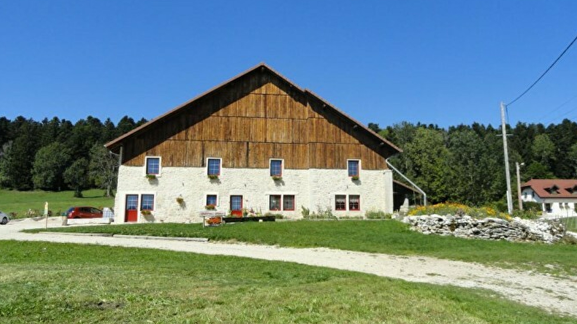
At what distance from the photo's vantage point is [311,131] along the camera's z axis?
31.9 meters

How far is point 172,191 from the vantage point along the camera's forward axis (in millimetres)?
29503

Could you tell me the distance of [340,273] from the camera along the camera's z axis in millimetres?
10021

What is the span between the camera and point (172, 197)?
29.5 meters

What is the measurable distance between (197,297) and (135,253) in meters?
8.92

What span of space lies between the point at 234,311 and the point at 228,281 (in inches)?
98.6

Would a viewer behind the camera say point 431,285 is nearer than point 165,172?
Yes

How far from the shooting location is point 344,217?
30786 mm

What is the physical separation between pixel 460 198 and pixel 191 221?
44415 millimetres

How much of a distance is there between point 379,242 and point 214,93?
62.0 ft

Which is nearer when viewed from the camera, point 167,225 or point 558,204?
point 167,225

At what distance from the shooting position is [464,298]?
750 centimetres

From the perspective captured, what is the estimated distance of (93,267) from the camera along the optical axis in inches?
389

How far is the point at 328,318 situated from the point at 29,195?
9112cm

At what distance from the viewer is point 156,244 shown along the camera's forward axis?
1714cm

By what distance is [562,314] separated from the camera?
720cm

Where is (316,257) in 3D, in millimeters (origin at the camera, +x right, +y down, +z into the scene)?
(989, 3436, 14091)

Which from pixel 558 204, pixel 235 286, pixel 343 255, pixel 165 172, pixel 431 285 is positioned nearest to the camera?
pixel 235 286

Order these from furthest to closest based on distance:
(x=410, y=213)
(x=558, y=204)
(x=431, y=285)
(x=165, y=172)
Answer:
(x=558, y=204) > (x=165, y=172) > (x=410, y=213) > (x=431, y=285)

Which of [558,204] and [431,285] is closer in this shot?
[431,285]

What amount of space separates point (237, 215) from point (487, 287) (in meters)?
21.7

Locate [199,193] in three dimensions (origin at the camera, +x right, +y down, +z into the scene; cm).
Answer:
(-676, 236, 2990)

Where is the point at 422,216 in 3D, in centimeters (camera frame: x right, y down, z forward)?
(743, 304, 2176)
